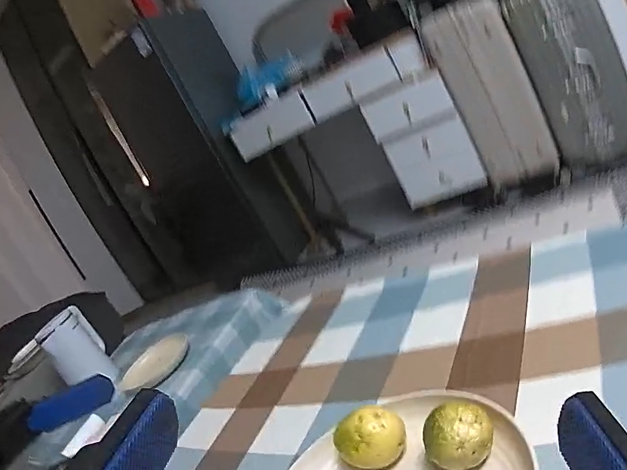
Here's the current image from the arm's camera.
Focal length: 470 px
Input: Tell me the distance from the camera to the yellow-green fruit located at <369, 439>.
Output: About 307 mm.
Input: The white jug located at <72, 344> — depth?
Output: About 997 mm.
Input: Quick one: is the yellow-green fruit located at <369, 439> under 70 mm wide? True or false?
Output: True.
